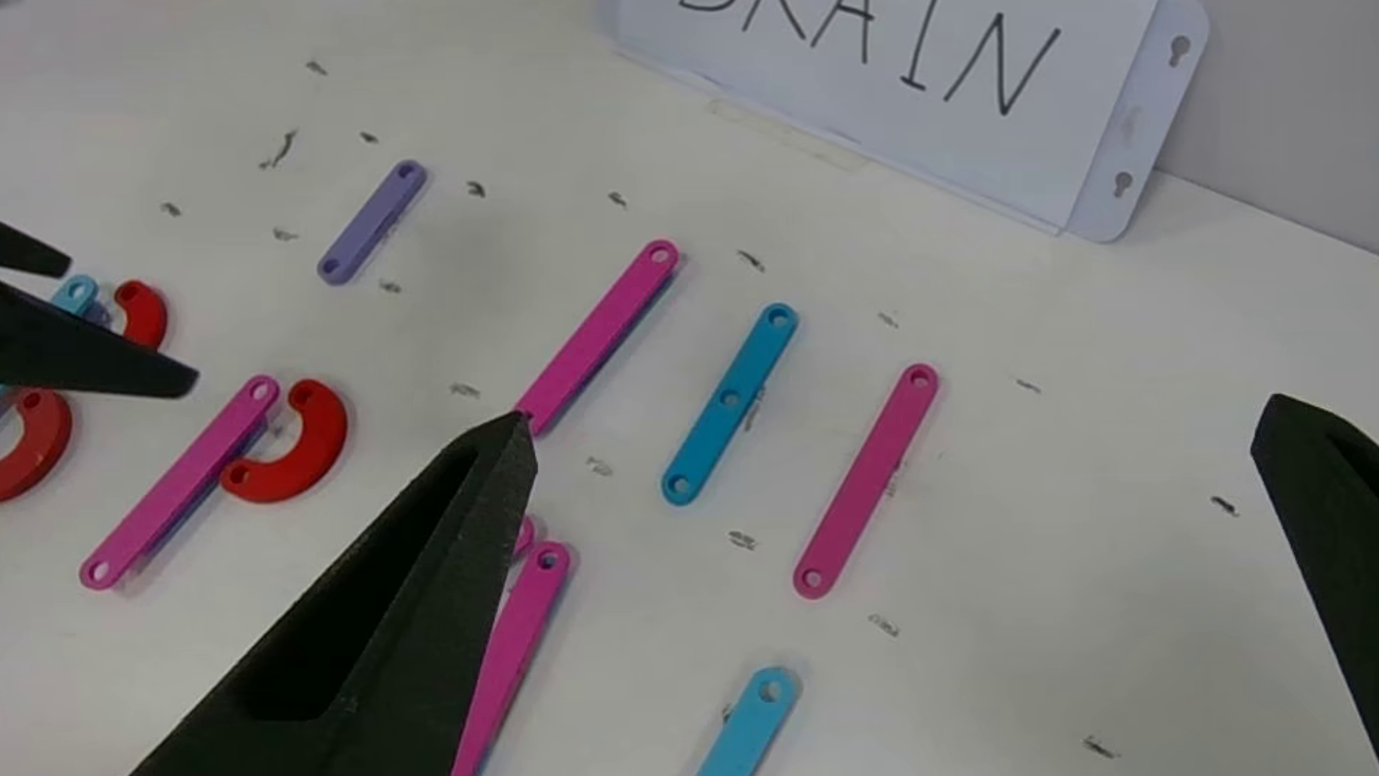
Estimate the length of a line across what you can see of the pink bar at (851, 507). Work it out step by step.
Actual span ≈ 13.0 cm
Edges: (804, 597), (927, 366)
Span in the image = √((927 − 804)² + (597 − 366)²) = 262 px
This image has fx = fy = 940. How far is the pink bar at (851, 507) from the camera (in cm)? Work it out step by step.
Distance from the camera = focal length × actual span / span in the image = 940 × 13.0 / 262 = 46.6 cm
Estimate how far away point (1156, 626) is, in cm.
41.2
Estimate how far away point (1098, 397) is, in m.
0.457
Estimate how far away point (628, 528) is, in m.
0.449
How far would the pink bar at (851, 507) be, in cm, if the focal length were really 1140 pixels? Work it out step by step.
Distance from the camera = focal length × actual span / span in the image = 1140 × 13.0 / 262 = 56.6 cm
